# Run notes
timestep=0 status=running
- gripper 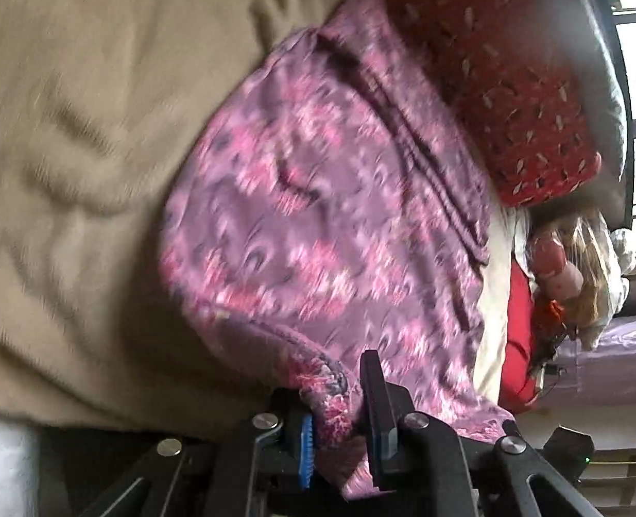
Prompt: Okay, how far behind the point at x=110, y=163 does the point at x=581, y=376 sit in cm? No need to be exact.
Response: My estimate is 94 centimetres.

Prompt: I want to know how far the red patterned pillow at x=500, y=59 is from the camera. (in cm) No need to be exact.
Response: I'd say 43 centimetres.

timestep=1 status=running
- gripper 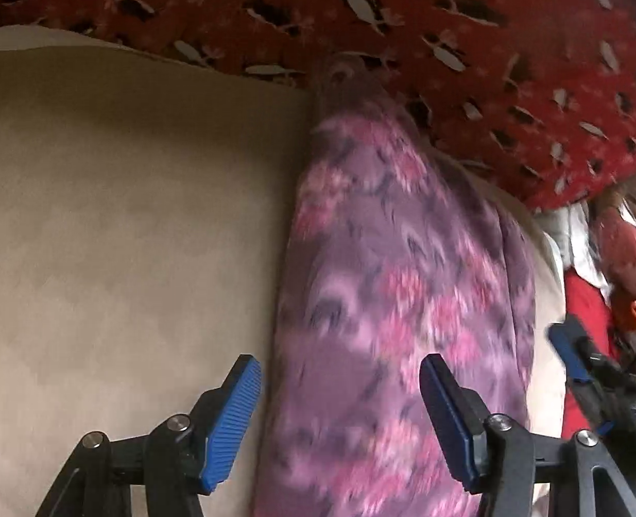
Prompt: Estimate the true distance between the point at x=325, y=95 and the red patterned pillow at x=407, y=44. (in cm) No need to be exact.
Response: Around 11 centimetres, point to point.

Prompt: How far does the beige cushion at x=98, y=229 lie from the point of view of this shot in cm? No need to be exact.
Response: 13 centimetres.

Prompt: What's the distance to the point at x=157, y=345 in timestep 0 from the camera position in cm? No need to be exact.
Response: Roughly 13 centimetres from the viewpoint.

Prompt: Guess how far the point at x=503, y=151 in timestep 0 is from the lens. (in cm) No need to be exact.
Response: The point at x=503, y=151 in timestep 0 sits about 62 centimetres away.

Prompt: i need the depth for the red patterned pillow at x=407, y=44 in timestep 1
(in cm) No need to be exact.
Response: Maybe 22 centimetres.

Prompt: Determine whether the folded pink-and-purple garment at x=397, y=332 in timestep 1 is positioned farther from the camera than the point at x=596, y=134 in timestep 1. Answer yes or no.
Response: No.

